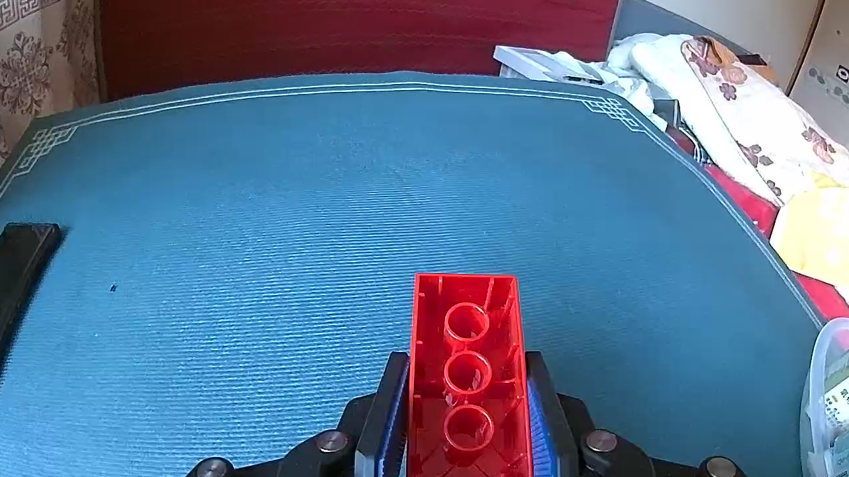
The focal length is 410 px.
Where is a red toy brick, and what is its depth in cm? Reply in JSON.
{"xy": [469, 426], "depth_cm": 10.5}
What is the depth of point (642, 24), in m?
1.483
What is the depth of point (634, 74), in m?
1.360
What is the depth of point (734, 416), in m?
0.187
